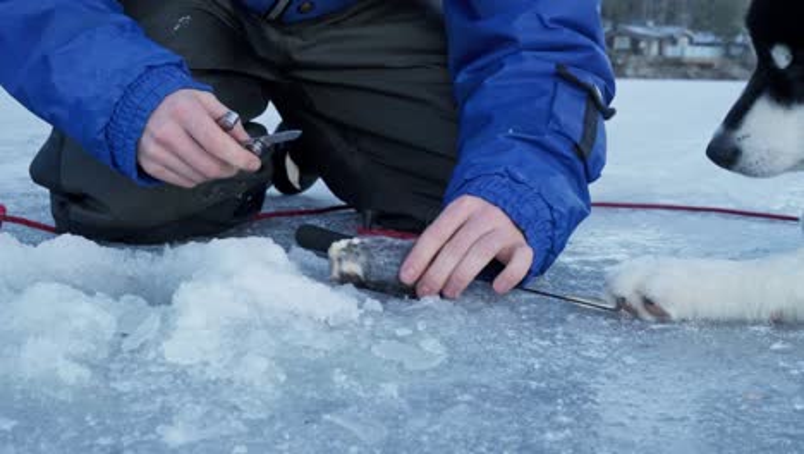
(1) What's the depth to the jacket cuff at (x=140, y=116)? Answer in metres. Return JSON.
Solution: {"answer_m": 1.28}
